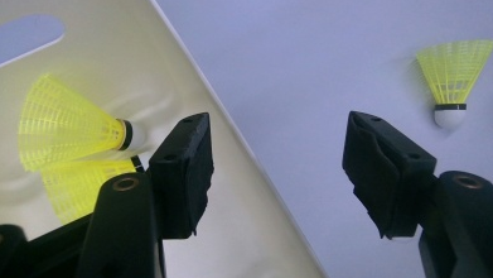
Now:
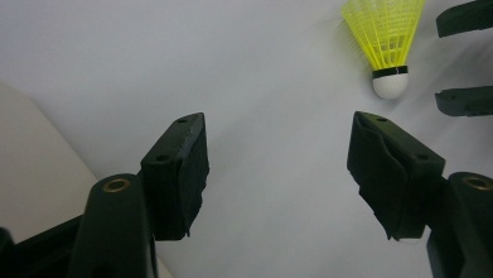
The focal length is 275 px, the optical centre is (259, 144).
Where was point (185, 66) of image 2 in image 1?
[287, 78]
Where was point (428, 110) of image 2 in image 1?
[475, 142]
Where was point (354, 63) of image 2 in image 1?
[419, 96]
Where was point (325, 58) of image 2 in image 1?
[397, 89]
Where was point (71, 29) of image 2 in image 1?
[202, 37]
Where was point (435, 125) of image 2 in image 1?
[480, 155]
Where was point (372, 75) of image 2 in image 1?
[435, 107]
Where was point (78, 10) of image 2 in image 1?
[209, 23]
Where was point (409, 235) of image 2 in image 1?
on the gripper
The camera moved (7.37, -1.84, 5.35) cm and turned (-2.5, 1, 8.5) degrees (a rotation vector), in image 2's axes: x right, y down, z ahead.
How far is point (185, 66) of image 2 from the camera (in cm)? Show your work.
In image 1: (287, 78)
Lens distortion: small
Without the rotation = (287, 78) rotated by (2.5, -1, -8.5) degrees = (271, 62)
Shift in x = 271 - 185 = 86 px
Pixels from centre = 271 - 259 = 12 px
Depth = (focal length · move right - pixels from centre · move ahead) / shift = (275 · 7.37 - 12 · 5.35) / 86 = (2026.75 - 64.2) / 86 = 1962.55 / 86 = 22.8 cm
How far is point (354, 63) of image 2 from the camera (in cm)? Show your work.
In image 1: (419, 96)
Lens distortion: small
Without the rotation = (419, 96) rotated by (2.5, -1, -8.5) degrees = (405, 61)
Shift in x = 405 - 354 = 51 px
Pixels from centre = 405 - 259 = 146 px
Depth = (focal length · move right - pixels from centre · move ahead) / shift = (275 · 7.37 - 146 · 5.35) / 51 = (2026.75 - 781.1) / 51 = 1245.65 / 51 = 24.4 cm
